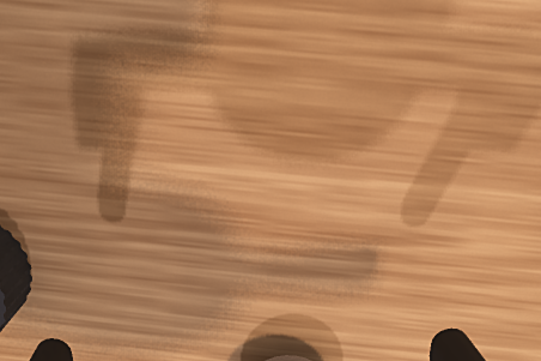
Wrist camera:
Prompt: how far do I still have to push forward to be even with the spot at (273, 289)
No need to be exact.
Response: 2 inches.

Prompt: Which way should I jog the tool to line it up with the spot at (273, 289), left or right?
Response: Right.

